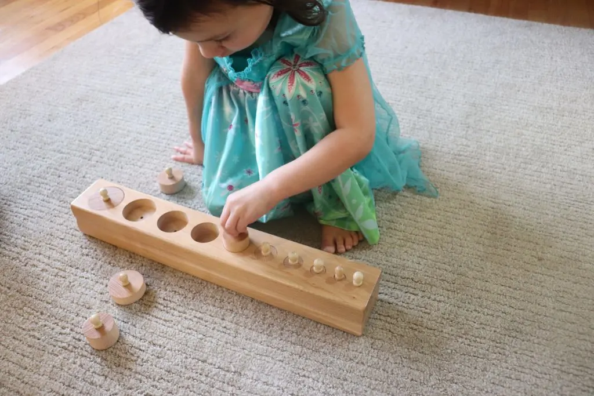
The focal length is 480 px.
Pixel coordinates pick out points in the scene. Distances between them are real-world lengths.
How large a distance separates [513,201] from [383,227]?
270 millimetres

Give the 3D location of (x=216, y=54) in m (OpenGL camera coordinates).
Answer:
(-0.11, 0.20, -0.66)

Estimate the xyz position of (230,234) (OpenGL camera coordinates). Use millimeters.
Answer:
(-103, -56, -731)

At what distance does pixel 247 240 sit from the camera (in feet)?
2.47

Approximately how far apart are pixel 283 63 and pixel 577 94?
2.77 feet

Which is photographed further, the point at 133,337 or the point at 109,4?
the point at 109,4

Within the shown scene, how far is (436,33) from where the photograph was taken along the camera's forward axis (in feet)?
4.75

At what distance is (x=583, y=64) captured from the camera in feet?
4.25

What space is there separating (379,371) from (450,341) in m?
0.12

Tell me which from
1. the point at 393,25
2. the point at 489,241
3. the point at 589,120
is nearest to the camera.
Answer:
the point at 489,241

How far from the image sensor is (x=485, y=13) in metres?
1.56

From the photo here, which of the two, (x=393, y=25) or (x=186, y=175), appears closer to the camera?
(x=186, y=175)

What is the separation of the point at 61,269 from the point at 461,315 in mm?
672

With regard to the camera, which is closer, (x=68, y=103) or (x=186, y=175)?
(x=186, y=175)

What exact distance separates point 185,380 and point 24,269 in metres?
0.37

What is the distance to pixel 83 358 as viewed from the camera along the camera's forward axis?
2.31ft

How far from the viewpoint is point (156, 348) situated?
715 millimetres

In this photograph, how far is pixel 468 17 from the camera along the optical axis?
5.02 ft

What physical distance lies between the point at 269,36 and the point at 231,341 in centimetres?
48

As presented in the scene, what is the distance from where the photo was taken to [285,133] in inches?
31.9

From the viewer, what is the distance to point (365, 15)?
1560 mm

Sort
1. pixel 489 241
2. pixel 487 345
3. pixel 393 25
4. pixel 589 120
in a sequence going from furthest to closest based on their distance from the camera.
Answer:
pixel 393 25
pixel 589 120
pixel 489 241
pixel 487 345

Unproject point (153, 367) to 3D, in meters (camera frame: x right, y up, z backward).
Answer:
(-0.21, -0.25, -0.69)
